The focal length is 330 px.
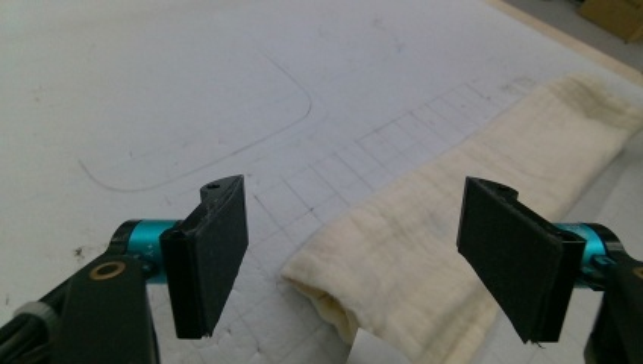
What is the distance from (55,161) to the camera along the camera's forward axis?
0.550 feet

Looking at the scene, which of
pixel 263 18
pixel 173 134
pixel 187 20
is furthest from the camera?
pixel 263 18

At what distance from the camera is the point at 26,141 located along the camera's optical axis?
17.2 cm

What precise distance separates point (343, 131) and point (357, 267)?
0.107 m

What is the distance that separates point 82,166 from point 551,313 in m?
0.202

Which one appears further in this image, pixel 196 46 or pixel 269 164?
pixel 196 46

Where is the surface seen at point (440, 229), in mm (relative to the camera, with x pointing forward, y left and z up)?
(163, -60, -24)

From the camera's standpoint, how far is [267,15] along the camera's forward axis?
29.7cm

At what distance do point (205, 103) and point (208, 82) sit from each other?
0.073 ft

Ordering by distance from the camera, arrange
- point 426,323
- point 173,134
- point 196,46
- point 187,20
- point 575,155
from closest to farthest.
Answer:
point 426,323 → point 173,134 → point 575,155 → point 196,46 → point 187,20

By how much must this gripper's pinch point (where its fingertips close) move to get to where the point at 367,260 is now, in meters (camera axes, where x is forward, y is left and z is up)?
(0.030, -0.010, -0.028)

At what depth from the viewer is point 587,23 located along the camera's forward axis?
7.614ft

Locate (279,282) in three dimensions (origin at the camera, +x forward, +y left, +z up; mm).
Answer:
(149, 18, -46)

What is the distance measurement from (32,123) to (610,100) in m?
0.394

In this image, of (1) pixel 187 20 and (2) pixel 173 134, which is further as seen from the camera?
(1) pixel 187 20

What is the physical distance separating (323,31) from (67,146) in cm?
22.0

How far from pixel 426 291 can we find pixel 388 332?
0.085 ft

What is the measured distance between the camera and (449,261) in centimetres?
15.1

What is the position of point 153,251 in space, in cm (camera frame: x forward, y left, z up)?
(7.2, 3.6, -1.5)

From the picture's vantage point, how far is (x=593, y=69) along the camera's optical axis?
0.351 m

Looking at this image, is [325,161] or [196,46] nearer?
[325,161]

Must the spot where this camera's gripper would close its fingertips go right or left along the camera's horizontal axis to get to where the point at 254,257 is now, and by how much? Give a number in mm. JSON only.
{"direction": "left", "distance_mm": 42}

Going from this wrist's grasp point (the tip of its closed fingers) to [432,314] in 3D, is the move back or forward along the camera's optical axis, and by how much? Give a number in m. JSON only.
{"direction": "forward", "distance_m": 0.020}

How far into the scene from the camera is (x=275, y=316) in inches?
5.51

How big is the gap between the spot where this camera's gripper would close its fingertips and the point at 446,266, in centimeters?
6.8

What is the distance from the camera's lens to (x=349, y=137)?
217 millimetres

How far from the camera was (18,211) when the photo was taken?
0.488ft
